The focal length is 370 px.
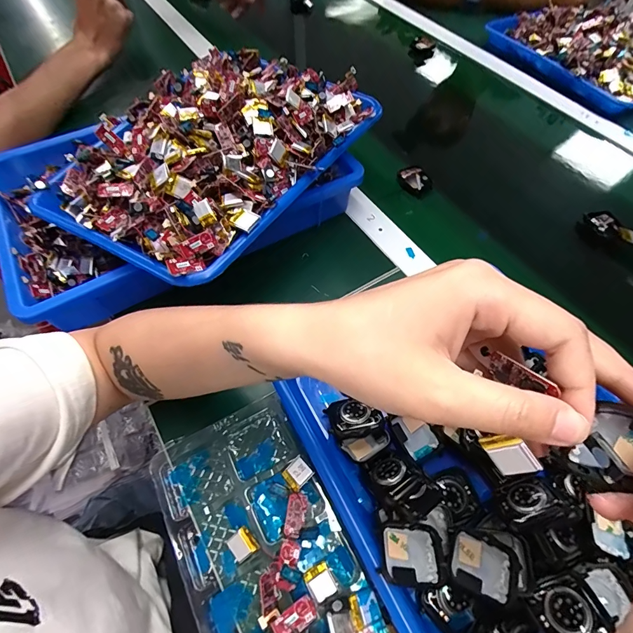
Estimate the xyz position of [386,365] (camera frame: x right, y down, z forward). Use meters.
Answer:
(0.026, 0.018, 0.139)

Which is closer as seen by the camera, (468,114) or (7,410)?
(7,410)

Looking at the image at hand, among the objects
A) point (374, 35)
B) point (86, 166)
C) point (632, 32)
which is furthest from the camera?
point (374, 35)

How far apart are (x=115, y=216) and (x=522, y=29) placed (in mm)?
821

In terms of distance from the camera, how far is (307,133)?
0.38 meters

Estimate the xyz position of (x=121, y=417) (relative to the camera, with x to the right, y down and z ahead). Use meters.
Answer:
(-0.451, 0.233, 0.852)

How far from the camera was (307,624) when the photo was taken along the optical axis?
24.4 cm

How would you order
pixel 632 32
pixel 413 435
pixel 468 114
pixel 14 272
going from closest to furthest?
pixel 413 435 → pixel 14 272 → pixel 632 32 → pixel 468 114

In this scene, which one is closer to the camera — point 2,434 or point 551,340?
point 551,340

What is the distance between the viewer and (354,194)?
43.7 cm

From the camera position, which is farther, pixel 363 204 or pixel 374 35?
pixel 374 35

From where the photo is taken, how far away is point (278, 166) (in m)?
0.36

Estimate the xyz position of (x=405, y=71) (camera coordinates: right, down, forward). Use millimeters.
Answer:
(284, -785, 1178)

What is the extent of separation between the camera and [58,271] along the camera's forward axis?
0.39m

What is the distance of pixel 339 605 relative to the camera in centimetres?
25.5

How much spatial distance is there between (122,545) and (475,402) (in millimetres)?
424

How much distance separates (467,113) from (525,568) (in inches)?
57.15

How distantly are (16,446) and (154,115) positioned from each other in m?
0.33

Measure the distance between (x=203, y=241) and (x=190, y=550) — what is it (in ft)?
0.78

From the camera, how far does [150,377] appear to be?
10.17 inches

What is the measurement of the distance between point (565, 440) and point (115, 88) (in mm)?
889

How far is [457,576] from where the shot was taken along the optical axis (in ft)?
0.77

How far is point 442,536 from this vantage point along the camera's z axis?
0.26 m
